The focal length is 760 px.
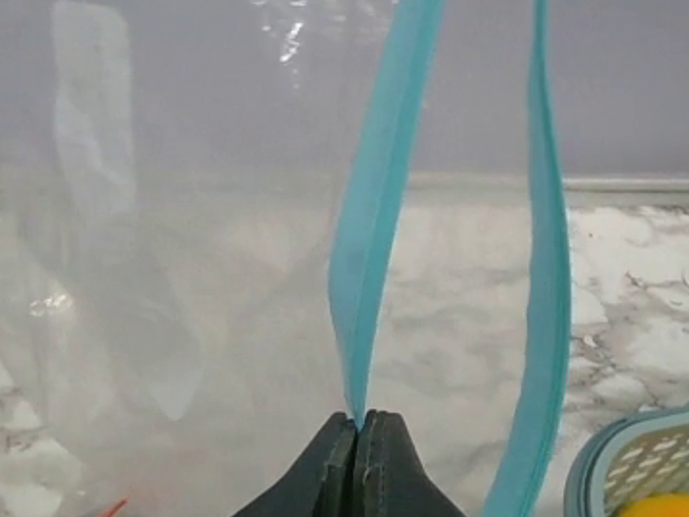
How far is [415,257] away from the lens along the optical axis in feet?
2.15

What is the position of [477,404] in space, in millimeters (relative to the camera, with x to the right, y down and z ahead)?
(104, 114, 577)

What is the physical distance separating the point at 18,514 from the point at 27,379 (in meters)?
0.10

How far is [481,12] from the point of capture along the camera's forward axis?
0.58 meters

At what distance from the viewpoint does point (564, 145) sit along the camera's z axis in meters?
0.70

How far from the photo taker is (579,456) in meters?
0.38

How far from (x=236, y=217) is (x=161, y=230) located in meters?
0.07

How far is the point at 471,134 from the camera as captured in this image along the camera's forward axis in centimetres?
67.0

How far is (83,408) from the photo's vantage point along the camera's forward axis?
22.58 inches

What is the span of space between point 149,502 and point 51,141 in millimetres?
333

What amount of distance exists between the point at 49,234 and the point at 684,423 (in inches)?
20.94

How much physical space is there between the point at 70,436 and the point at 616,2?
518mm

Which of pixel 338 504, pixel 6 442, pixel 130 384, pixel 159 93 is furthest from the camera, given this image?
pixel 159 93

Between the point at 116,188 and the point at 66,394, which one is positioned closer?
the point at 66,394

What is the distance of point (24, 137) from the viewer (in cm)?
68.6

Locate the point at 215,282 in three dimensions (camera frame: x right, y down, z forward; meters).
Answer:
(-0.108, 0.022, 0.648)

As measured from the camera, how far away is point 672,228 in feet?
2.27

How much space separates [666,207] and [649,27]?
182 mm

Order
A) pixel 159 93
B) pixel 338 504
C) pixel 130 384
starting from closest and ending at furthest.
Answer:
1. pixel 338 504
2. pixel 130 384
3. pixel 159 93

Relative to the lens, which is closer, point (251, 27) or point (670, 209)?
point (251, 27)

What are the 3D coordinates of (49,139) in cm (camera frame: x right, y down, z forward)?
(-25.5, -10.1, 68.7)

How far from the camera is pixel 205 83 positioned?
25.70 inches

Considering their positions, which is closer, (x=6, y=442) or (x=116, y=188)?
(x=6, y=442)
